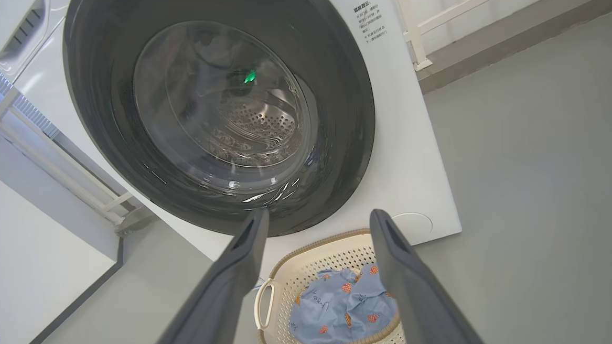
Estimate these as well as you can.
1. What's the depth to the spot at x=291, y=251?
0.592 m
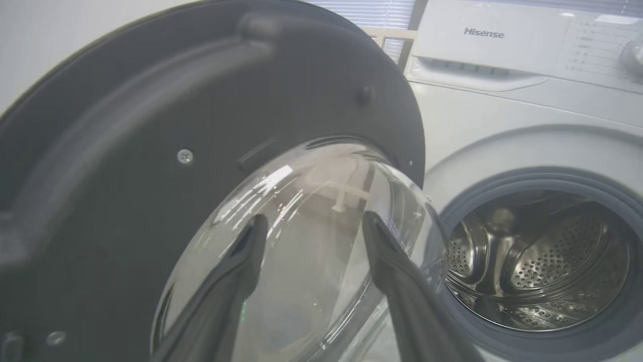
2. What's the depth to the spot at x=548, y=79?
0.307 m
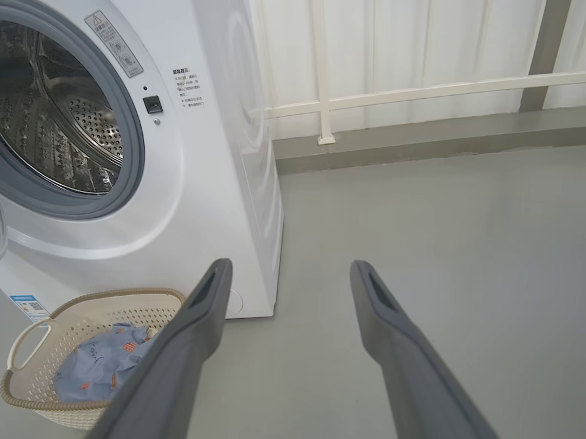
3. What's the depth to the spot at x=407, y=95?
1.130 m
